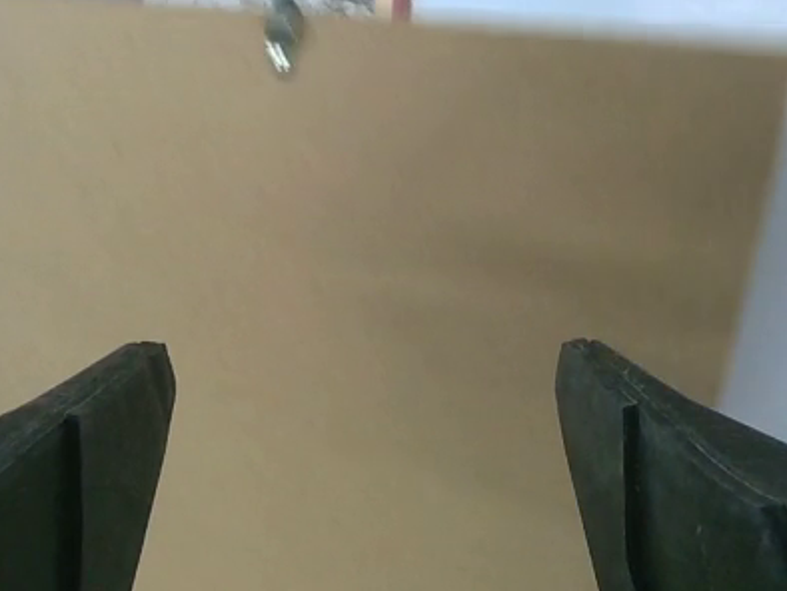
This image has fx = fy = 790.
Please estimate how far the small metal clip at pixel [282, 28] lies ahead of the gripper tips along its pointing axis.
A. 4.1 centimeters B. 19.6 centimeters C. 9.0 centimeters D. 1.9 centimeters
C. 9.0 centimeters
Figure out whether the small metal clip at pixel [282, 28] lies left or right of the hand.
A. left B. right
A. left
